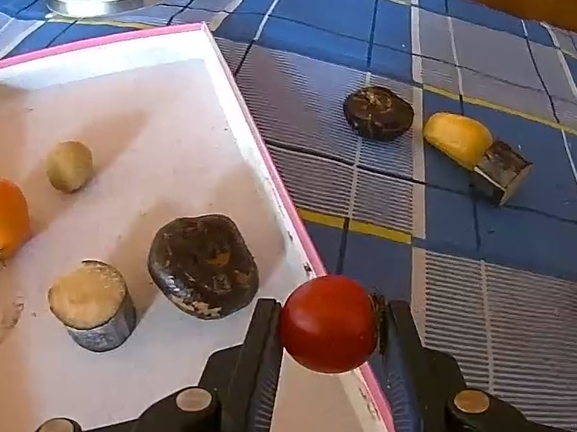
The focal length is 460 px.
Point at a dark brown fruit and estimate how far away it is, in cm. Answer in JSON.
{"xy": [198, 259], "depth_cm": 17.8}
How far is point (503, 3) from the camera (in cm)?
52.3
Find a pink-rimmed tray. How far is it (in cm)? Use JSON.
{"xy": [156, 105], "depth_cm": 28.0}
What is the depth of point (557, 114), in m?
0.37
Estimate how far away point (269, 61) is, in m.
0.34
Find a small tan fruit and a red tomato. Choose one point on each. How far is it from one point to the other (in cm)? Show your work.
Small tan fruit: pixel (70, 162), depth ≈ 21.2 cm
Red tomato: pixel (326, 323), depth ≈ 10.7 cm
Difference across the image ≈ 14.3 cm
Depth difference = 21.2 - 10.7 = 10.5 cm
Total distance = sqrt(difference across the image^2 + depth difference^2) = sqrt(14.3^2 + 10.5^2) = 17.7 cm
